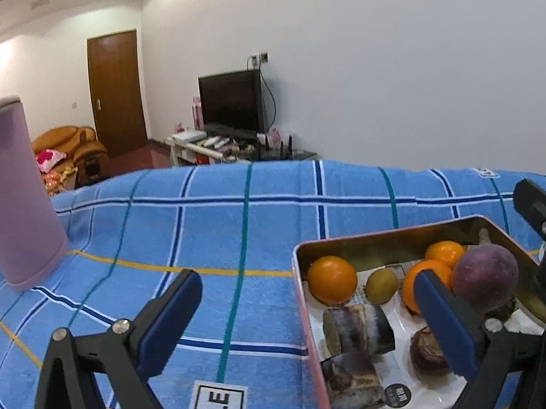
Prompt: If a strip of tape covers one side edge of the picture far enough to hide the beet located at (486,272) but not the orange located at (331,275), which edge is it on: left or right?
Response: right

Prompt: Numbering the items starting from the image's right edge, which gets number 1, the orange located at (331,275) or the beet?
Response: the beet

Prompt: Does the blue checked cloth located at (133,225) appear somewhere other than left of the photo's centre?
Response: no

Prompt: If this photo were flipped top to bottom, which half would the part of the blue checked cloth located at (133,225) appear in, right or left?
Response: left

